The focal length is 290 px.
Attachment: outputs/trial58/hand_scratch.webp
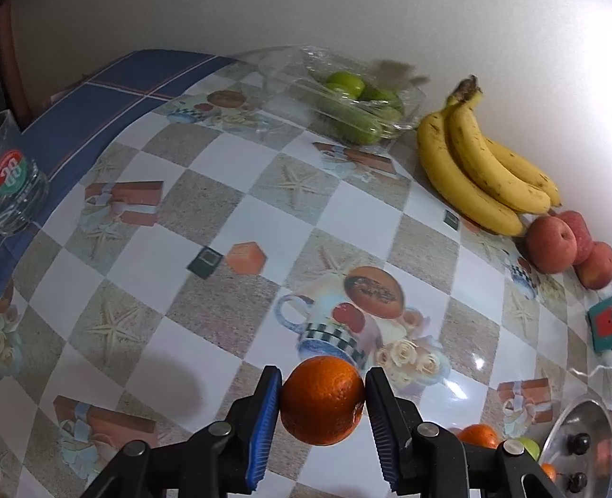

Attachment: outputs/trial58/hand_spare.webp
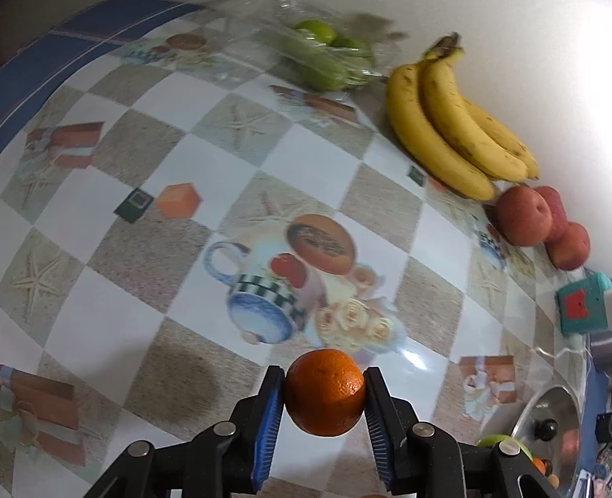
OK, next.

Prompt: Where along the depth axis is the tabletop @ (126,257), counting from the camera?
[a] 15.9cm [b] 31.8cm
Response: a

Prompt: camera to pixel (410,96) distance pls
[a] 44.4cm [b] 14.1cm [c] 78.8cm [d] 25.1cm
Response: d

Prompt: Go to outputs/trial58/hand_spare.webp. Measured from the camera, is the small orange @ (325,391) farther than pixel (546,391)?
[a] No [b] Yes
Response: a

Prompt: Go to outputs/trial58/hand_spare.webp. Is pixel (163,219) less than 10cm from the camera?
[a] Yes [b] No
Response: b

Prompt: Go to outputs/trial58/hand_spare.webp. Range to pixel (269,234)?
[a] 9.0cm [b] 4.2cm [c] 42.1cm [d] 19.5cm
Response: d

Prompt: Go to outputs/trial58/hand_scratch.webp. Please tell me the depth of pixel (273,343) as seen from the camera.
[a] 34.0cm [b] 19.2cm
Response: b

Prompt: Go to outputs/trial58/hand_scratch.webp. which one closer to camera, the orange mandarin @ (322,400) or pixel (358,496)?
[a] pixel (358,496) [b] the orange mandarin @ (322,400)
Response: b

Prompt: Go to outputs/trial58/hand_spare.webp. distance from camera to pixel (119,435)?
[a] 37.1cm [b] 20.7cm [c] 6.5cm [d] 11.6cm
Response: d

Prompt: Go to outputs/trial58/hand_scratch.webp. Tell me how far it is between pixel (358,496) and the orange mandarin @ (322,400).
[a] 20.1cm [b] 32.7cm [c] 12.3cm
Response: c

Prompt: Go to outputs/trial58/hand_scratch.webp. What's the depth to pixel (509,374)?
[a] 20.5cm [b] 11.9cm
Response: a

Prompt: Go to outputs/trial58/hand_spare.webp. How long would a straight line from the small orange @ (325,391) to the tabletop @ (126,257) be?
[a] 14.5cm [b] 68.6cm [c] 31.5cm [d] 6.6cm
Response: a

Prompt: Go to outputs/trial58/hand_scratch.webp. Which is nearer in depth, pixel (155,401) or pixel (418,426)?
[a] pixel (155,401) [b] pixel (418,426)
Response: b

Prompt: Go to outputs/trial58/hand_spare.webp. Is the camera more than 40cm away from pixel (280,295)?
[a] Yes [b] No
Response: b

